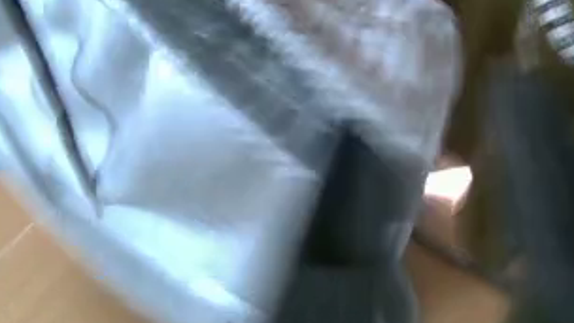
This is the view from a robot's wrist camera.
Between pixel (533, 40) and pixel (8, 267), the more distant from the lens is pixel (8, 267).
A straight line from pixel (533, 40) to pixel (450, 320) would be 756 mm long.
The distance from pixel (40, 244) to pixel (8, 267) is 59 mm.
